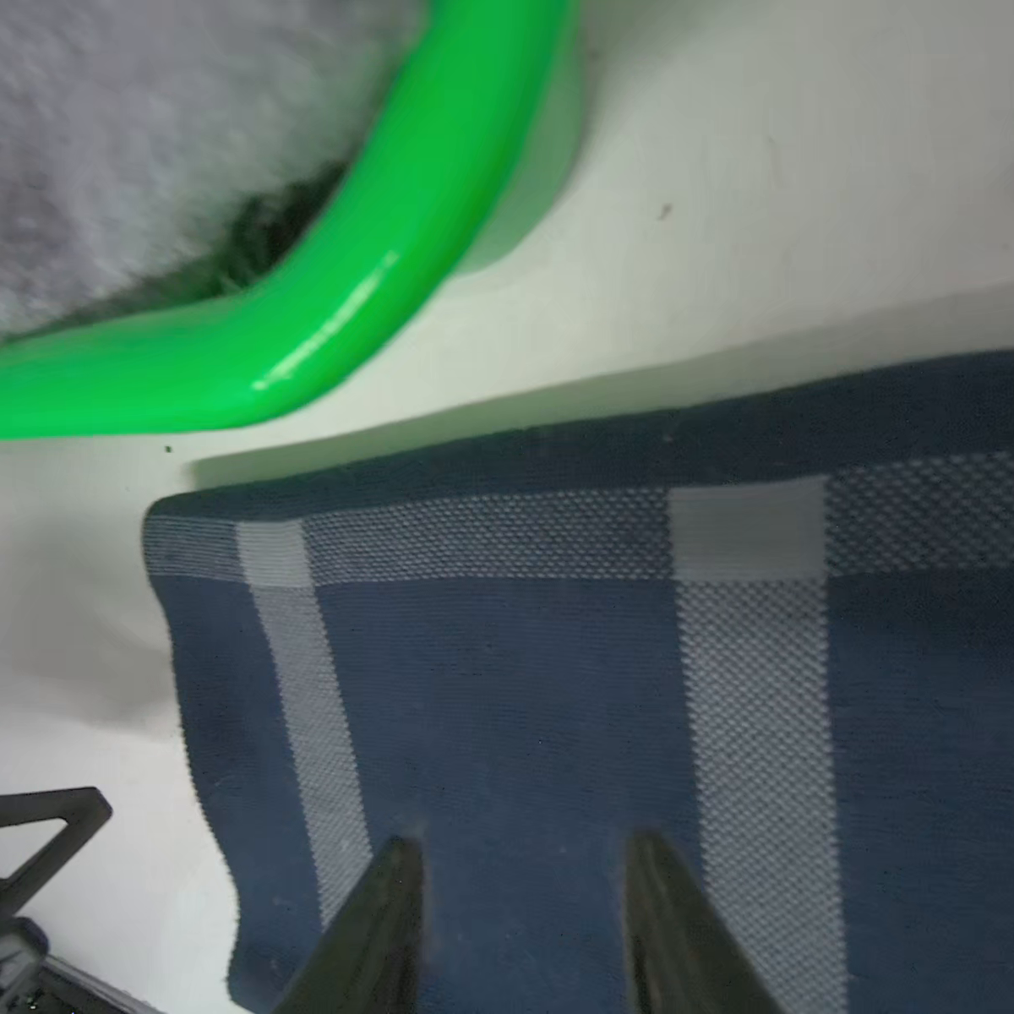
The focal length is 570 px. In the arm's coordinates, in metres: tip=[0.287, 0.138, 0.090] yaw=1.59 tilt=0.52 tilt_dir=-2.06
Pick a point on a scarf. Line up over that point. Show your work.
Scarf: pixel (776, 703)
Spot straight below the gripper: (588, 673)
Error right in the image: about 0.044 m
Error up in the image: about 0.001 m
Image right, in the arm's axes = (cos(yaw), sin(yaw)) = (cos(1.59), sin(1.59)) = (-0.019, 1.000)
Image up, in the arm's axes = (-sin(yaw), cos(yaw)) = (-1.000, -0.019)
Move = error right * image right + error up * image up = 0.044 * (-0.019, 1.000) + 0.001 * (-1.000, -0.019) = (-0.002, 0.044) m
Goal = tip + move = (0.287, 0.138) + (-0.002, 0.044) = (0.285, 0.182) m
Length of the move = sqrt((-0.002)^2 + 0.044^2) = 0.044 m
Already lined up (within 0.02 m)? 0.044 >= 0.02, so no
